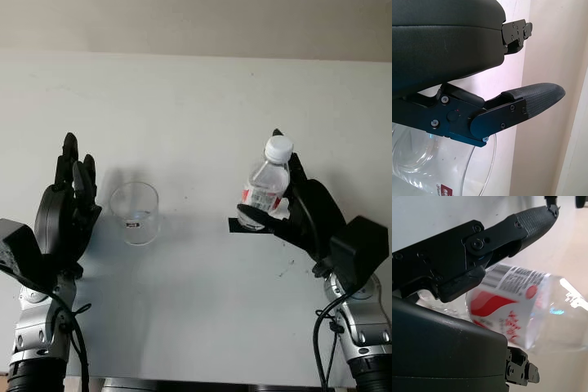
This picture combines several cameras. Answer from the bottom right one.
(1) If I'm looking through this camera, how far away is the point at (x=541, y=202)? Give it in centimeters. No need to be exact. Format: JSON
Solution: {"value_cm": 38}
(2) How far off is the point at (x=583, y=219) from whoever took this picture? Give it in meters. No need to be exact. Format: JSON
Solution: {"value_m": 1.03}
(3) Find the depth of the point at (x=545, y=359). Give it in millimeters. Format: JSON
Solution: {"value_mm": 736}
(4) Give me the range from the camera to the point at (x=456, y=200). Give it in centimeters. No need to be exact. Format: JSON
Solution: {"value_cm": 18}
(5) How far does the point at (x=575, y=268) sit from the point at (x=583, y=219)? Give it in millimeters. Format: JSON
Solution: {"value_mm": 344}
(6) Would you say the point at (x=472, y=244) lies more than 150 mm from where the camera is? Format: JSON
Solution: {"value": false}
